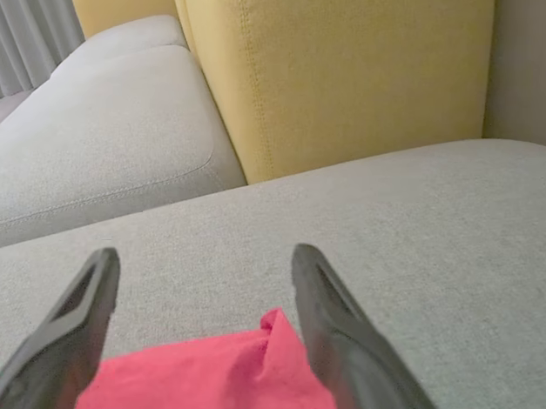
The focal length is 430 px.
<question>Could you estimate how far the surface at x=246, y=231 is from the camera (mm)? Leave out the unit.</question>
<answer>355</answer>
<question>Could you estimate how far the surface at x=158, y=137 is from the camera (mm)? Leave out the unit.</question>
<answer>669</answer>
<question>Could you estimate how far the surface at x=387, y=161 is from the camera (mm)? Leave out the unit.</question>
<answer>458</answer>
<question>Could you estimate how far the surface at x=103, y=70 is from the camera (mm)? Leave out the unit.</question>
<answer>1204</answer>
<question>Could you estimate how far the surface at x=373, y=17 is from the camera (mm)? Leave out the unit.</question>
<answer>490</answer>
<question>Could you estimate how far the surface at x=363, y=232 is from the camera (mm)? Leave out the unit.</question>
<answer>334</answer>
